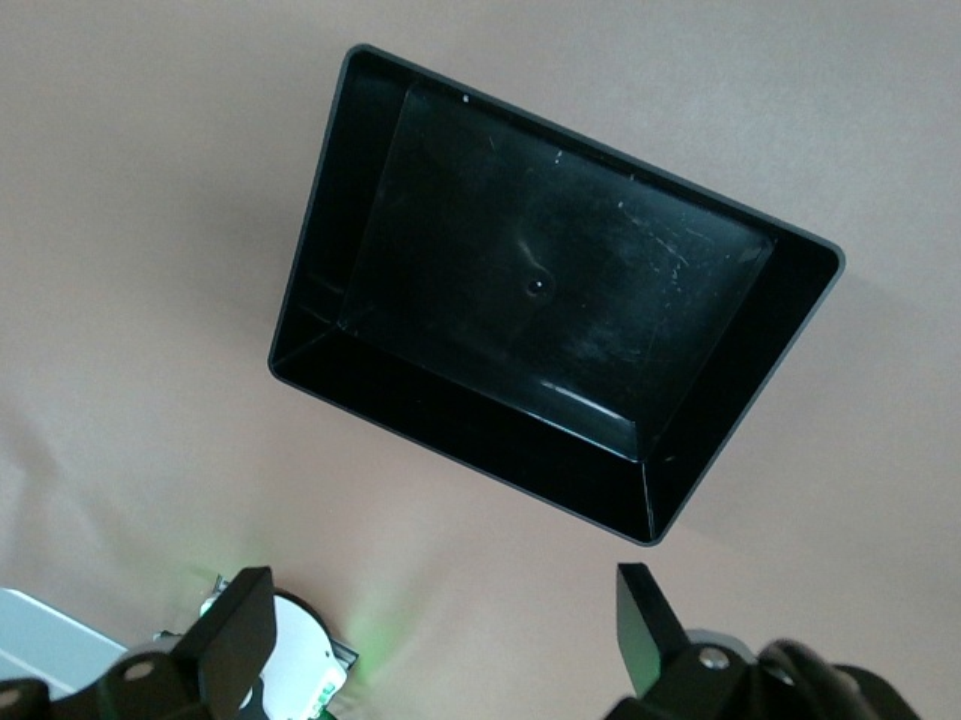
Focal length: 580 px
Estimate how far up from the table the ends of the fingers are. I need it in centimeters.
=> Approx. 33.9 cm.
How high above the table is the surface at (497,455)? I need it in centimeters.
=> Approx. 7.4 cm.
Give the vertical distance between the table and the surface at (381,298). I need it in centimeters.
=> Approx. 0.0 cm.
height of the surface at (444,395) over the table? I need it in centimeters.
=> Approx. 2.6 cm.
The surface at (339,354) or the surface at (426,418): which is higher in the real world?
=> The surface at (426,418).
